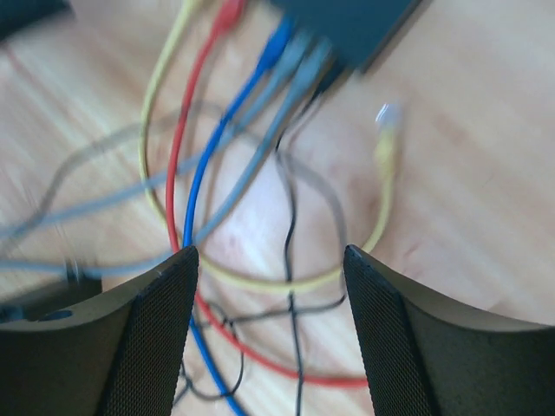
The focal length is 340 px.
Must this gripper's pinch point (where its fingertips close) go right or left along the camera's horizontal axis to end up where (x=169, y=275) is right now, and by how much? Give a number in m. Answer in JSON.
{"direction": "left", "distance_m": 0.032}

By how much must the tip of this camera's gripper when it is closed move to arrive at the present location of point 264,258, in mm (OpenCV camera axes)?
(-7, 21, 115)

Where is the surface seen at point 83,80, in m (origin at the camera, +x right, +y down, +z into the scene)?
(-0.170, -0.113, 0.297)

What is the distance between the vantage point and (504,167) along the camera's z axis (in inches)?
8.31

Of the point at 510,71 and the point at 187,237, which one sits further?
the point at 187,237

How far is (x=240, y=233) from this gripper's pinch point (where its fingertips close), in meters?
0.121

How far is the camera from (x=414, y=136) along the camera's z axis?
22.5 cm

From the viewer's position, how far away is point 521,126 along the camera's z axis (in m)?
0.206

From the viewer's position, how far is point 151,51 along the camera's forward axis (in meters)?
0.275

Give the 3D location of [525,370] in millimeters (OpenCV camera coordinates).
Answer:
(36, 24, 48)

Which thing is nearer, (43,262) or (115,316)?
(115,316)

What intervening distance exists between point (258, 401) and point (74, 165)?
10.49 inches

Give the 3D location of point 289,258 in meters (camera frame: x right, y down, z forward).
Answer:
(0.012, 0.040, 0.258)

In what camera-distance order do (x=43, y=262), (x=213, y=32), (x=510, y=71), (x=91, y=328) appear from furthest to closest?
1. (x=43, y=262)
2. (x=213, y=32)
3. (x=510, y=71)
4. (x=91, y=328)

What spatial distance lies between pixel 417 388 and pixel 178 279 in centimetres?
7.9

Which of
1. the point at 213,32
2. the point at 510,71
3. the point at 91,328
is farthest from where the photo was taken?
the point at 213,32

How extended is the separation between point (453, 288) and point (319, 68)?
17.4 centimetres

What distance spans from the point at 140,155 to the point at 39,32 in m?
0.158

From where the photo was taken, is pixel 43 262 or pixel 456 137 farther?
pixel 43 262

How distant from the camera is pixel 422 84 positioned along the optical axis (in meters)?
0.220

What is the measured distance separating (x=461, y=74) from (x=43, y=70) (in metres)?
0.351

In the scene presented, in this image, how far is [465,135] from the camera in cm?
21.6

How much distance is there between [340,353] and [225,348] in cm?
9.6

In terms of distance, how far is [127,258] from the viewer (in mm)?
301

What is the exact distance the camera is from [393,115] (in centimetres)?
22.7

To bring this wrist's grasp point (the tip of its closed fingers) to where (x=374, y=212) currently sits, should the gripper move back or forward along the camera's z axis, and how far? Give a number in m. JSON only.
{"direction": "forward", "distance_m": 0.088}

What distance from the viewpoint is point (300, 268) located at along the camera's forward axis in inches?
10.08
